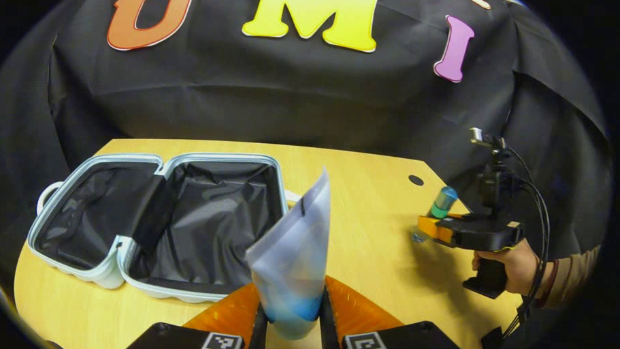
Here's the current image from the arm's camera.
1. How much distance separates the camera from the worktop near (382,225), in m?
Around 0.43 m.
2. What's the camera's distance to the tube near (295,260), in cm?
Around 8 cm.
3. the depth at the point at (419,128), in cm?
Around 67 cm.
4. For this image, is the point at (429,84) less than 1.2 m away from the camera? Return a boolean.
True
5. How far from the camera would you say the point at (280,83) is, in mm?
Around 519 mm.
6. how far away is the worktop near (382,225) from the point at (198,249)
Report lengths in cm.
Around 36 cm.
